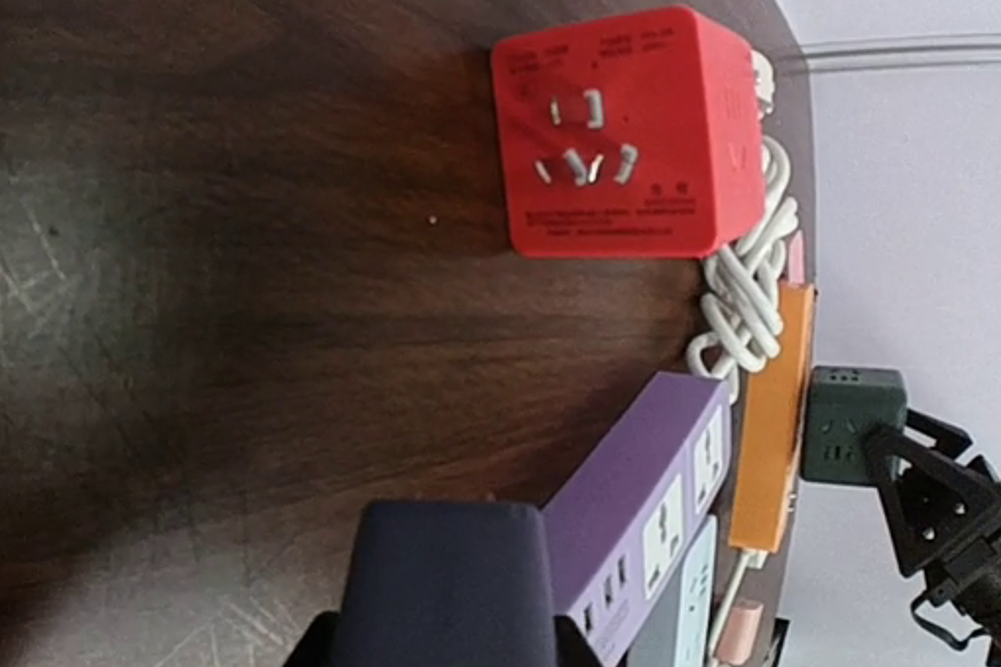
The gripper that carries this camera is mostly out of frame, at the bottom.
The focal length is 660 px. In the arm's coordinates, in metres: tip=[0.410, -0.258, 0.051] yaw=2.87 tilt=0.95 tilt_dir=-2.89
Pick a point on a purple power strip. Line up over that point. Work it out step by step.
Purple power strip: at (624, 518)
Where the gripper would land: (265, 565)
Error right in the picture ~ 0.110 m
Error up in the picture ~ -0.013 m, ignoring height (the point only appears above the landing spot because of the viewpoint)
Picture right, in the arm's axes = (cos(yaw), sin(yaw)) = (cos(2.87), sin(2.87)) = (-0.963, 0.268)
Picture up, in the arm's axes = (-sin(yaw), cos(yaw)) = (-0.268, -0.963)
Move = error right * picture right + error up * picture up = 0.110 * (-0.963, 0.268) + (-0.013) * (-0.268, -0.963) = (-0.102, 0.042) m
Target = tip + move = (0.410, -0.258) + (-0.102, 0.042) = (0.308, -0.216) m
Distance to move = sqrt((-0.102)**2 + 0.042**2) = 0.110 m
Lined up before moving (within 0.02 m)? 0.110 >= 0.02, so no
